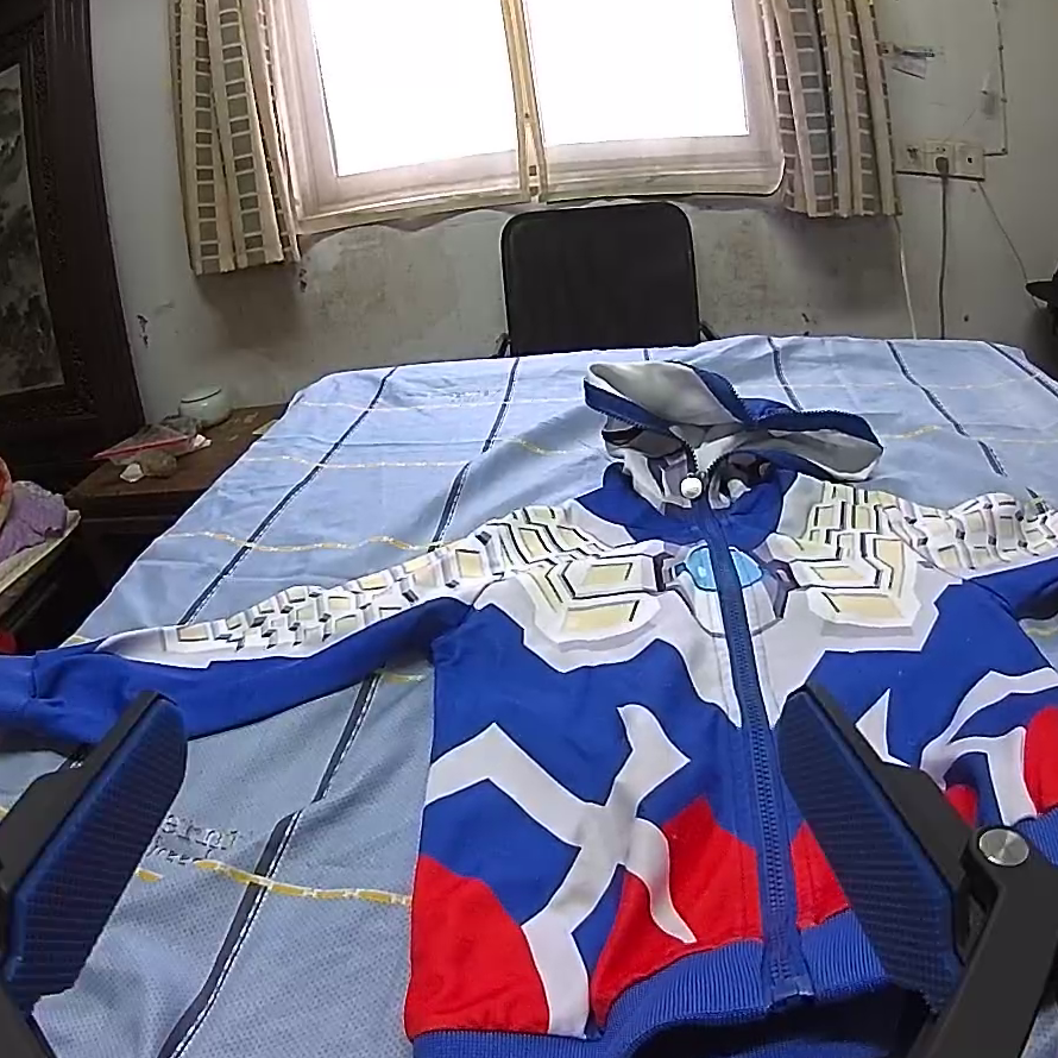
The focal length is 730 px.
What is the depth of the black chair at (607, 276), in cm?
166.3
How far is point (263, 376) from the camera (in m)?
1.808
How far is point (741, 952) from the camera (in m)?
0.211
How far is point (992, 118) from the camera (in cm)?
130.0
